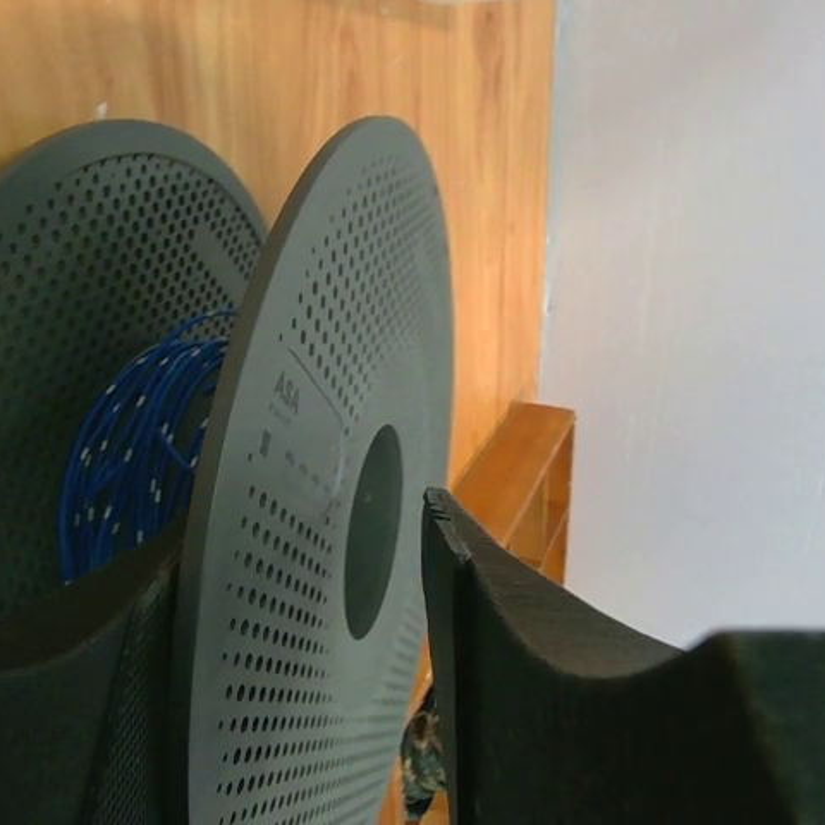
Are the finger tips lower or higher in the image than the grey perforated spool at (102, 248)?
lower
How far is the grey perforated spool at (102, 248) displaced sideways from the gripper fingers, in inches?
left by 2.4
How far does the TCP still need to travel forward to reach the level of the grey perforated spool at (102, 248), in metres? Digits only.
0.074
